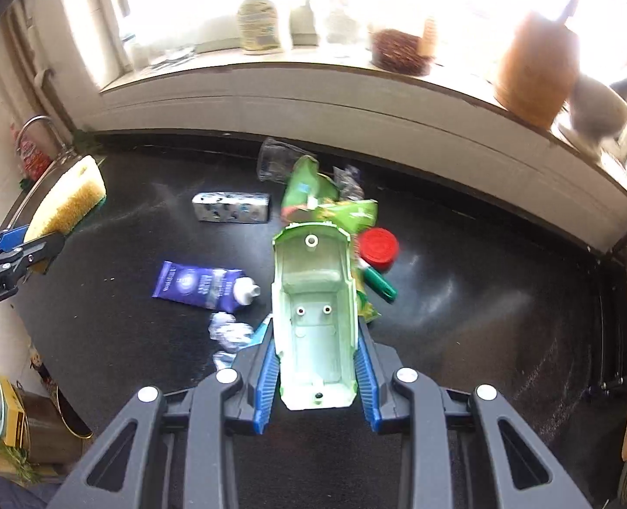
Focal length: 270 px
Prompt: What depth does the camera see the surface at (132, 73) at?
Response: Somewhere near 407 millimetres.

Prompt: How far does the surface at (469, 90) lie from the point of view of this shot?
Response: Close to 224 millimetres.

Prompt: Which is the closer of the two, the surface at (293, 298) or the surface at (529, 319)?
Response: The surface at (293, 298) is closer to the camera.

Prompt: Depth order question: does the surface at (167, 218) come after the surface at (194, 161) going away from the camera? True or false?
Response: false

Prompt: From the camera, how far is the surface at (243, 242)?
Response: Roughly 338 millimetres from the viewpoint.

